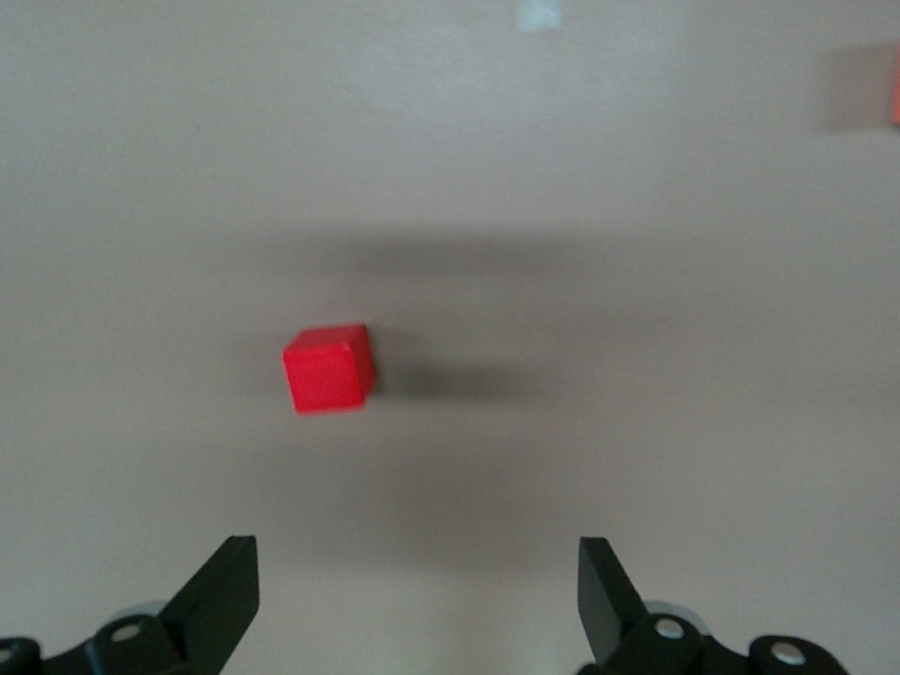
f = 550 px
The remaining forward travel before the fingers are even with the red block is 20.2 centimeters.
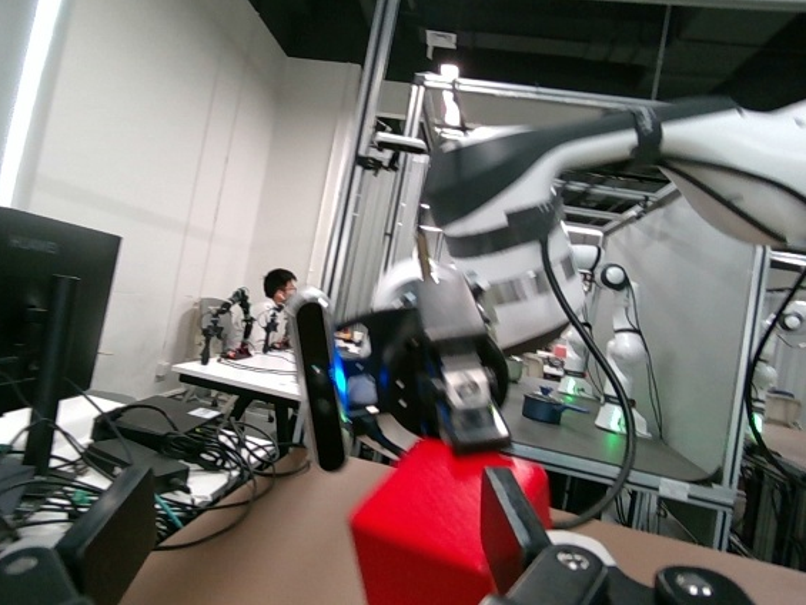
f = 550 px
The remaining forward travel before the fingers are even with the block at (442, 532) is 4.8 centimeters.
